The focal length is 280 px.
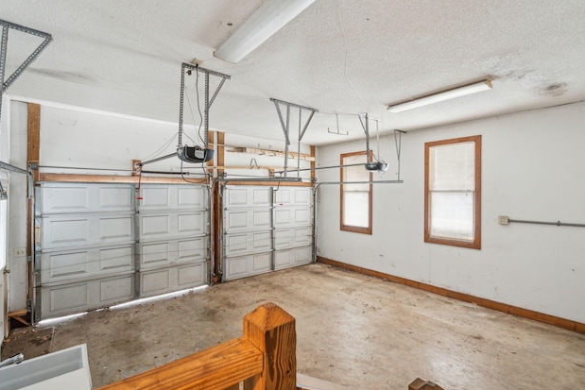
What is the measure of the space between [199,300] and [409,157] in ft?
14.1

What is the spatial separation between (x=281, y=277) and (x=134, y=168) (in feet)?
10.7

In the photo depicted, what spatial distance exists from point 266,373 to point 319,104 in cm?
330

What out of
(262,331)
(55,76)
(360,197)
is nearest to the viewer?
(262,331)

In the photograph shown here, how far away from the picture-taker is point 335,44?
2.10 m

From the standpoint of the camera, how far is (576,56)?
7.41ft

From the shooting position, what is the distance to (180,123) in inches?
100.0

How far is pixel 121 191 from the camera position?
13.7 feet

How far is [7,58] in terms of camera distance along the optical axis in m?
2.34

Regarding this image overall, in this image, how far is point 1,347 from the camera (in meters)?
2.98

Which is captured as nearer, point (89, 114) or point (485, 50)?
point (485, 50)

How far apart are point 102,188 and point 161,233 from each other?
108 cm

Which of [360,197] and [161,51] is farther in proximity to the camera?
[360,197]

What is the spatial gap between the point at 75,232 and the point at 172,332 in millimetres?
1964

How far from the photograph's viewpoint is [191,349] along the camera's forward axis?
9.89ft

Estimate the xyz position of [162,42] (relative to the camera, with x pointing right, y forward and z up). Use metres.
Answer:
(-0.99, 2.09, 1.16)

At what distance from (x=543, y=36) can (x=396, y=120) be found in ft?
7.57

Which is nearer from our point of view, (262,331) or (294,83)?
(262,331)

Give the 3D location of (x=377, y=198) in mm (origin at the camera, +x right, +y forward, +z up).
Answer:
(1680, 5527, -72)

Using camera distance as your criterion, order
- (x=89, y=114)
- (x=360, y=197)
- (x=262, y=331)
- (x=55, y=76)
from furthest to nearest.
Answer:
1. (x=360, y=197)
2. (x=89, y=114)
3. (x=55, y=76)
4. (x=262, y=331)

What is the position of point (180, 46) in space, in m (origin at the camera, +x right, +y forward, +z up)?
(-0.87, 2.16, 1.16)

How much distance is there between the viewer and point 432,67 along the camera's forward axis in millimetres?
2487

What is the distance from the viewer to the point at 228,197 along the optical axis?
208 inches
